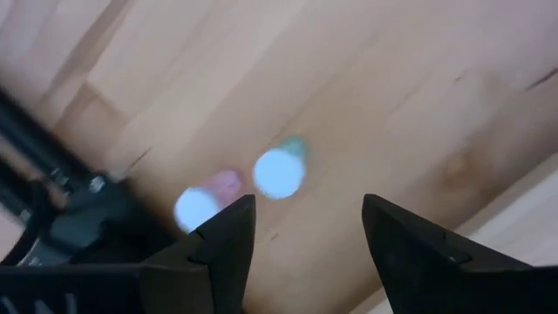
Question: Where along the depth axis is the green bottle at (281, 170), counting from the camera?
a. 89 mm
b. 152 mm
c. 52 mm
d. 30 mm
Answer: b

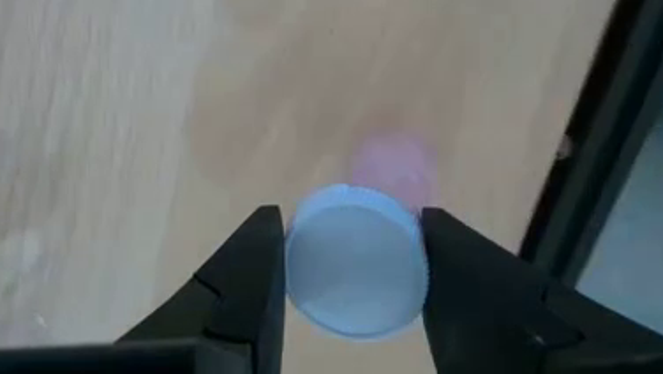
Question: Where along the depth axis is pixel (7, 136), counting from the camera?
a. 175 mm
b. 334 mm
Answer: a

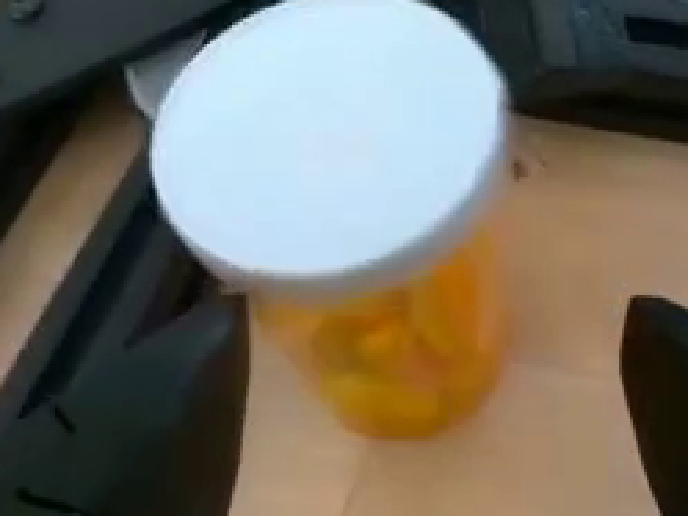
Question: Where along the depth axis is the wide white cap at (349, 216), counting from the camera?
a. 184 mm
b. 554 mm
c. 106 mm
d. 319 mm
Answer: c

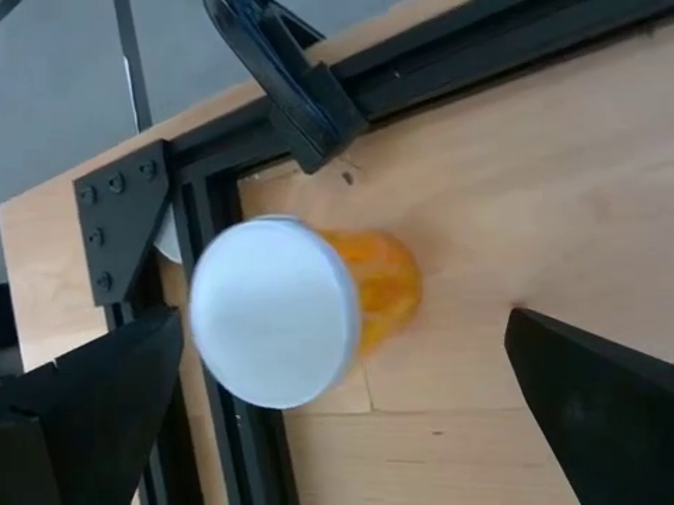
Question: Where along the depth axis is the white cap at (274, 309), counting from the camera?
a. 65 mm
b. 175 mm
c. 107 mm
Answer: c

